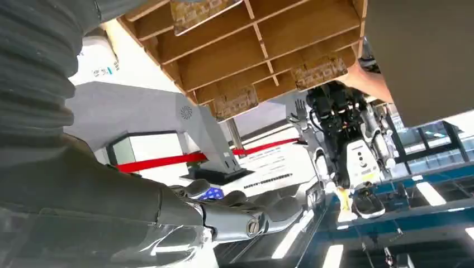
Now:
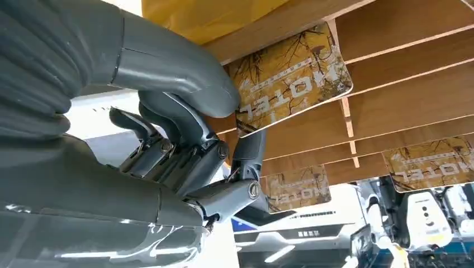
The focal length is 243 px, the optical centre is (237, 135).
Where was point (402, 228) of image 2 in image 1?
[343, 173]
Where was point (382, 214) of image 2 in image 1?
[327, 162]
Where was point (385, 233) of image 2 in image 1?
[330, 179]
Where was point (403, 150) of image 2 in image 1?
[303, 66]
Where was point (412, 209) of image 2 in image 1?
[350, 156]
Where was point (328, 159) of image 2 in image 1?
[255, 79]
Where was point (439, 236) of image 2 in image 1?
[371, 174]
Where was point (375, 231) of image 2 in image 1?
[322, 179]
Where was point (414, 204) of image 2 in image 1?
[351, 151]
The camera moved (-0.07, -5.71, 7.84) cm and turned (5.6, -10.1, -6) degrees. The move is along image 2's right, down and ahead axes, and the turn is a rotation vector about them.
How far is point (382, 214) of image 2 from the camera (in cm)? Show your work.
In image 1: (327, 162)
Lens distortion: small
Corrected for the turn = (327, 162) rotated by (-5.6, 10.1, 6) degrees = (377, 203)
Shift in y = 203 - 214 = -11 px
Pixels from centre = 203 - 135 = 68 px
Depth = (focal length * move down - pixels from centre * move ahead) / shift = (243 * (-5.71) - 68 * 7.84) / (-11) = (-1387.53 - 533.12) / (-11) = -1920.65 / (-11) = 174.6 cm
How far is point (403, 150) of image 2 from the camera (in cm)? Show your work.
In image 1: (303, 66)
Lens distortion: small
Corrected for the turn = (303, 66) rotated by (-5.6, 10.1, 6) degrees = (356, 97)
Shift in y = 97 - 150 = -53 px
Pixels from centre = 97 - 135 = -38 px
Depth = (focal length * move down - pixels from centre * move ahead) / shift = (243 * (-5.71) - (-38) * 7.84) / (-53) = (-1387.53 - (-297.92)) / (-53) = -1089.61 / (-53) = 20.6 cm
